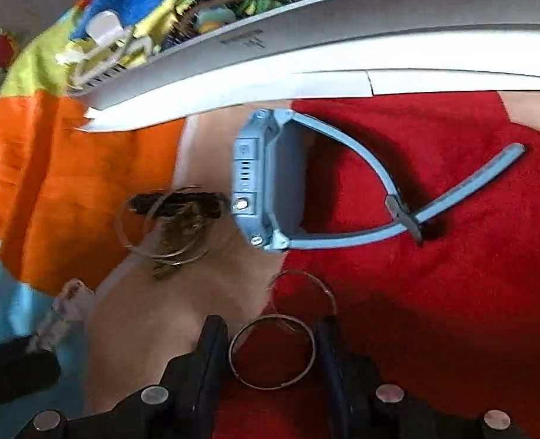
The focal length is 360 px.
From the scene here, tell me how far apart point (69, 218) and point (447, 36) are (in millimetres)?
229

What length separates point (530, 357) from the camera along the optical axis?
3.27 inches

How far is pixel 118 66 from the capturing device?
0.710 feet

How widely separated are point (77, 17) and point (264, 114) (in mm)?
512

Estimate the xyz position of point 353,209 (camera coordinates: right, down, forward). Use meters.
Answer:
(0.033, -0.004, 0.140)

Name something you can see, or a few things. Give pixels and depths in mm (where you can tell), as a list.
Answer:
- bracelet [70,305]
- blue watch [271,193]: 135 mm

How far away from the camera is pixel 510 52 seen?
0.379ft

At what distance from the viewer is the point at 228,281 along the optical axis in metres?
0.153

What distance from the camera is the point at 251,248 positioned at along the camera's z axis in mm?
162

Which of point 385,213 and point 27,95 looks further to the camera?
point 27,95

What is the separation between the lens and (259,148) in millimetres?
132

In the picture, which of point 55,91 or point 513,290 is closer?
point 513,290

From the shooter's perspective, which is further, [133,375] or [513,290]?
[133,375]

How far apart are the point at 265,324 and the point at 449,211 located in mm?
78

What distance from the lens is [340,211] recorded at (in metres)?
0.143

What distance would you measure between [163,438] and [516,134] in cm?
14.7

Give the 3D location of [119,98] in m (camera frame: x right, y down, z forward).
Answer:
(-0.110, -0.089, 0.239)

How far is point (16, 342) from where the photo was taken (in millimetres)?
129
